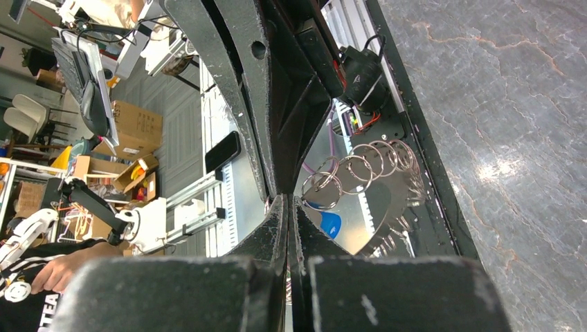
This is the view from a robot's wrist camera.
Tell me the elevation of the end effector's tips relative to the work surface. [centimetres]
39.5
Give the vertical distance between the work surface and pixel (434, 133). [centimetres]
0.0
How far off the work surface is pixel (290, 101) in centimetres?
38.8
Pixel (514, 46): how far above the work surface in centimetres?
0.0
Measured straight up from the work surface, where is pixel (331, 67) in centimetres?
37.3
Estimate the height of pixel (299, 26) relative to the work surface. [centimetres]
39.8
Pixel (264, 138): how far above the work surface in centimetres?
40.6
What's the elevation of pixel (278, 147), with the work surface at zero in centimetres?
39.6
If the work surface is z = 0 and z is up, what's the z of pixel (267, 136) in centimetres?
40.6
